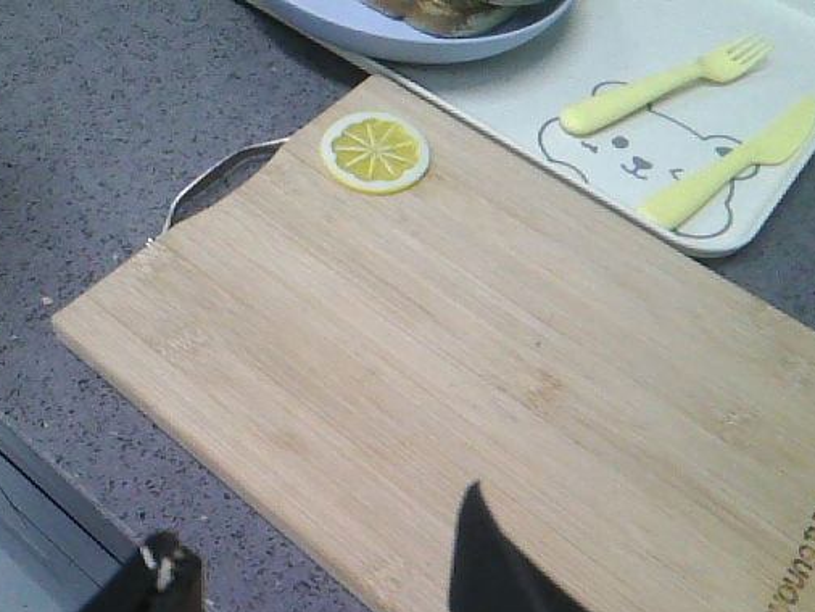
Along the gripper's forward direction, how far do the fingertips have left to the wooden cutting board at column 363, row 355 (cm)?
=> 23.8cm ahead.
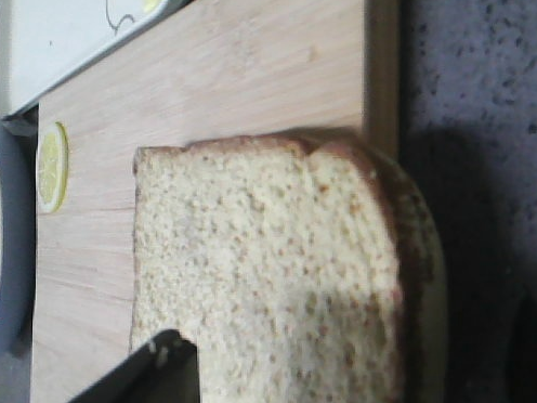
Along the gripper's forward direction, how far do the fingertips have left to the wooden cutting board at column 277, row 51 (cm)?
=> 9.6cm ahead.
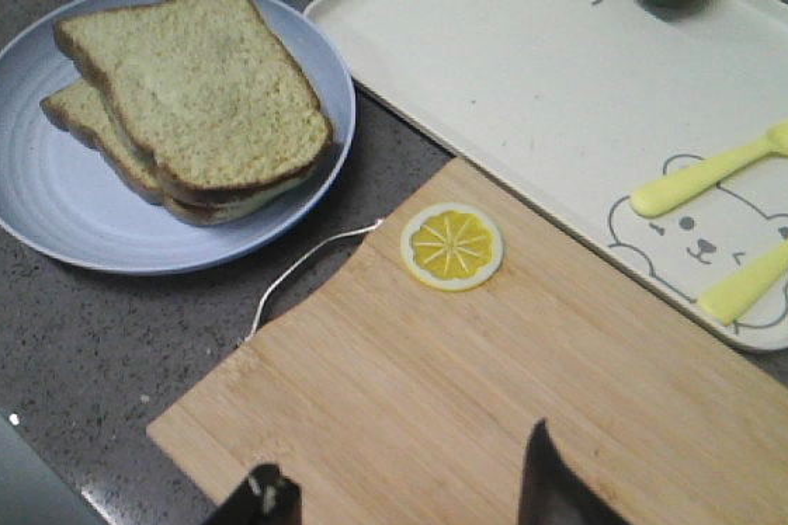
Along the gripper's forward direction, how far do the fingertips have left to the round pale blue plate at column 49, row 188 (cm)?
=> 32.0cm ahead.
